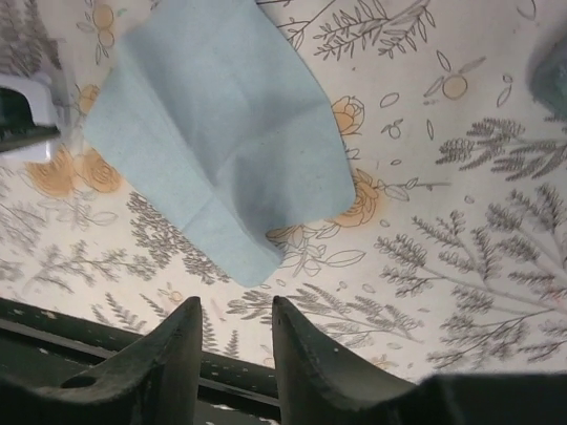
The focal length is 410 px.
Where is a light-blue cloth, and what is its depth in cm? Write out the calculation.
Location: (212, 118)
Edges: (135, 29), (302, 222)
Span in the image = sqrt((302 - 135)^2 + (222 - 29)^2) = 255 px
True span: about 13.0 cm
Depth = focal length * true span / span in the image = 410 * 13.0 / 255 = 20.9 cm
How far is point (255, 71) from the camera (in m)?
0.19
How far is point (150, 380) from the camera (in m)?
0.08
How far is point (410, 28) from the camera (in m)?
0.17
